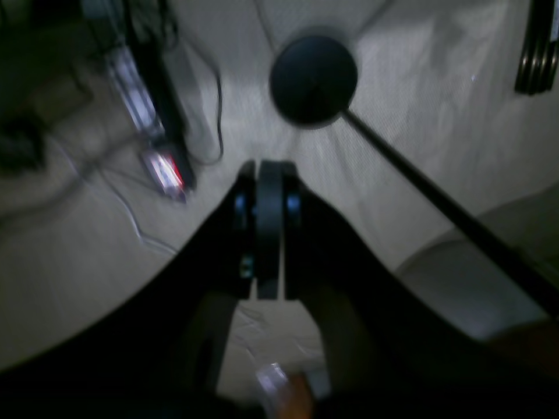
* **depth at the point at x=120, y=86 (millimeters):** 668
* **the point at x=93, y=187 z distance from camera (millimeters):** 840
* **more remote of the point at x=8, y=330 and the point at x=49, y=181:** point at x=8, y=330
